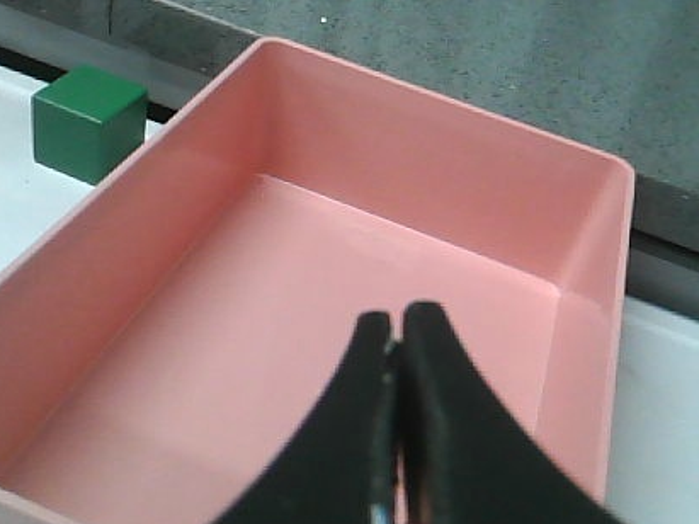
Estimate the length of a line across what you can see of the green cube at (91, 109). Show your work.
True size ≈ 6.7 cm
Edge pixels: (66, 172), (106, 72)
Size in pixels = √((106 − 66)² + (172 − 72)²) = 108 px
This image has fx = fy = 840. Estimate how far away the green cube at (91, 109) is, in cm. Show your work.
Distance from the camera = focal length × true size / size in pixels = 840 × 6.7 / 108 = 52.1 cm
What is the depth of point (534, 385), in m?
0.467
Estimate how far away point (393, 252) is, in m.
0.529
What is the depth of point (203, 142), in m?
0.461
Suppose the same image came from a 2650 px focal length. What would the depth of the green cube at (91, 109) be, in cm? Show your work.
Distance from the camera = focal length × true size / size in pixels = 2650 × 6.7 / 108 = 164.4 cm
